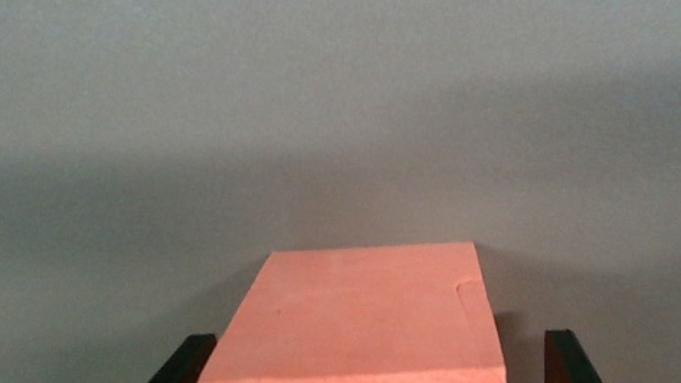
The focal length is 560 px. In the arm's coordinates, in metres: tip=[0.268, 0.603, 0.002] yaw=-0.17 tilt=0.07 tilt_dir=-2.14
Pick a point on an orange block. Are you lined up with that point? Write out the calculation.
Orange block: at (353, 343)
Going straight down, the gripper lands at: (385, 330)
Gap right in the image ~ -0.003 m
Gap up in the image ~ 0.024 m, after correcting for the viewing angle (in raw pixels, the point is below the landing spot)
Image right, in the arm's axes = (cos(yaw), sin(yaw)) = (cos(-0.17), sin(-0.17)) = (0.986, -0.169)
Image up, in the arm's axes = (-sin(yaw), cos(yaw)) = (0.169, 0.986)
Move = gap right * image right + gap up * image up = -0.003 * (0.986, -0.169) + 0.024 * (0.169, 0.986) = (0.001, 0.024) m
Target = tip + move = (0.268, 0.603) + (0.001, 0.024) = (0.269, 0.627) m
Distance to move = sqrt(0.001**2 + 0.024**2) = 0.024 m
Lined up (within 0.02 m)? 0.024 >= 0.02, so no
